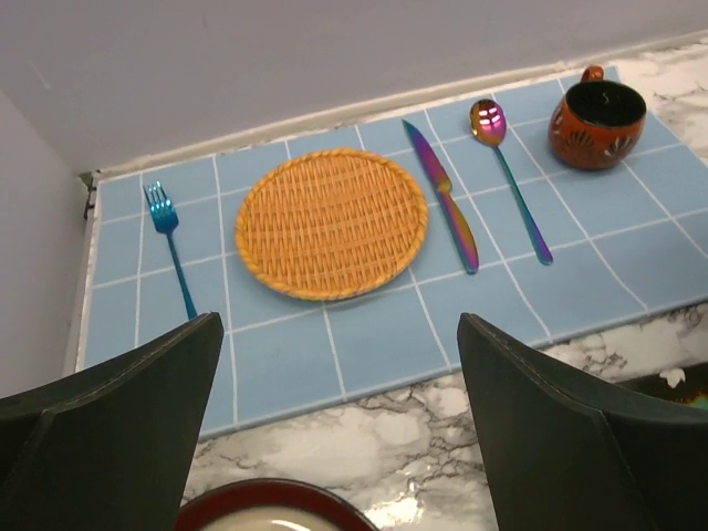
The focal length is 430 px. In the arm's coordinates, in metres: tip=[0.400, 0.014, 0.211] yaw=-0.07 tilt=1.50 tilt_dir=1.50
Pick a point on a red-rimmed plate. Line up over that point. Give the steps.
Red-rimmed plate: pixel (251, 500)
Where the gripper would land: (374, 455)
Offset right in the picture ≈ -0.079 m
Offset up in the picture ≈ -0.030 m
Picture right, in the arm's axes = (cos(yaw), sin(yaw)) = (cos(-0.07), sin(-0.07)) = (0.998, -0.070)
Picture up, in the arm's axes = (-sin(yaw), cos(yaw)) = (0.070, 0.998)
Move = offset right * picture right + offset up * picture up = -0.079 * (0.998, -0.070) + (-0.030) * (0.070, 0.998) = (-0.081, -0.024) m
Target = tip + move = (0.400, 0.014) + (-0.081, -0.024) = (0.319, -0.010) m
Distance to move = sqrt((-0.081)^2 + (-0.024)^2) = 0.084 m
Lined up to begin with (within 0.02 m)? 0.084 >= 0.02, so no
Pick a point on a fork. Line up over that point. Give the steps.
Fork: pixel (163, 212)
Where the gripper would land: (374, 455)
Offset right in the picture ≈ -0.206 m
Offset up in the picture ≈ 0.230 m
Picture right, in the arm's axes = (cos(yaw), sin(yaw)) = (cos(-0.07), sin(-0.07)) = (0.998, -0.070)
Picture up, in the arm's axes = (-sin(yaw), cos(yaw)) = (0.070, 0.998)
Move = offset right * picture right + offset up * picture up = -0.206 * (0.998, -0.070) + 0.230 * (0.070, 0.998) = (-0.189, 0.244) m
Target = tip + move = (0.400, 0.014) + (-0.189, 0.244) = (0.211, 0.258) m
Distance to move = sqrt((-0.189)^2 + 0.244^2) = 0.309 m
Lined up to begin with (within 0.02 m)? 0.309 >= 0.02, so no
